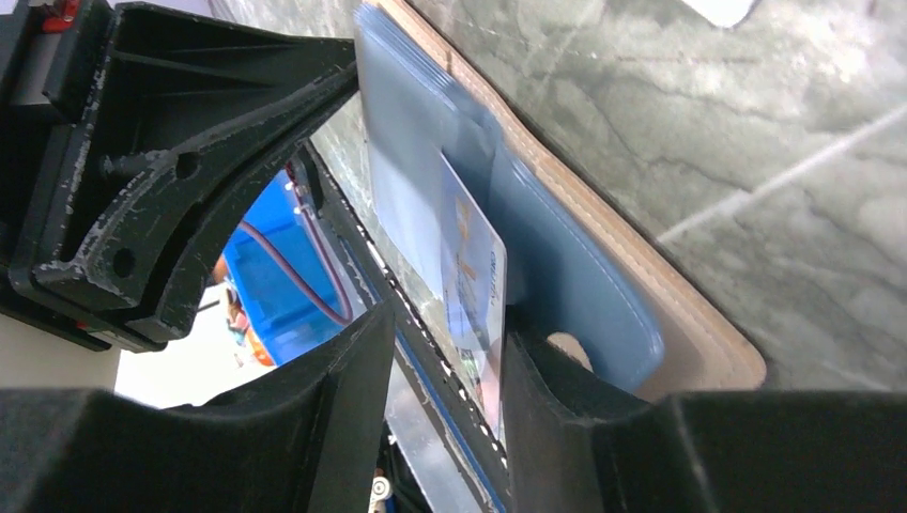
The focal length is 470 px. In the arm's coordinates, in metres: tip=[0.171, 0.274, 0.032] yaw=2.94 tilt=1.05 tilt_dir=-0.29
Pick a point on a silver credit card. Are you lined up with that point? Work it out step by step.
Silver credit card: at (472, 267)
Spot straight below the gripper: (469, 301)
Gap right in the picture ≈ 0.001 m
Gap up in the picture ≈ 0.016 m
Picture right, in the arm's axes = (cos(yaw), sin(yaw)) = (cos(2.94), sin(2.94)) = (-0.980, 0.200)
Picture up, in the arm's axes = (-sin(yaw), cos(yaw)) = (-0.200, -0.980)
Move = gap right × picture right + gap up × picture up = 0.001 × (-0.980, 0.200) + 0.016 × (-0.200, -0.980) = (-0.004, -0.015) m
Target = tip + move = (0.171, 0.274) + (-0.004, -0.015) = (0.167, 0.259) m
Distance to move = √((-0.004)² + (-0.015)²) = 0.016 m
Lined up (within 0.02 m)? 0.016 < 0.02, so yes
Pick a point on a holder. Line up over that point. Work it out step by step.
Holder: at (685, 342)
Spot straight below the gripper: (469, 301)
Gap right in the picture ≈ 0.060 m
Gap up in the picture ≈ 0.045 m (measured in the arm's xy plane; from this camera angle, the point appears below the landing spot)
Picture right, in the arm's axes = (cos(yaw), sin(yaw)) = (cos(2.94), sin(2.94)) = (-0.980, 0.200)
Picture up, in the arm's axes = (-sin(yaw), cos(yaw)) = (-0.200, -0.980)
Move = gap right × picture right + gap up × picture up = 0.060 × (-0.980, 0.200) + 0.045 × (-0.200, -0.980) = (-0.068, -0.032) m
Target = tip + move = (0.171, 0.274) + (-0.068, -0.032) = (0.103, 0.242) m
Distance to move = √((-0.068)² + (-0.032)²) = 0.075 m
Lined up before moving (within 0.02 m)? 0.075 ≥ 0.02, so no
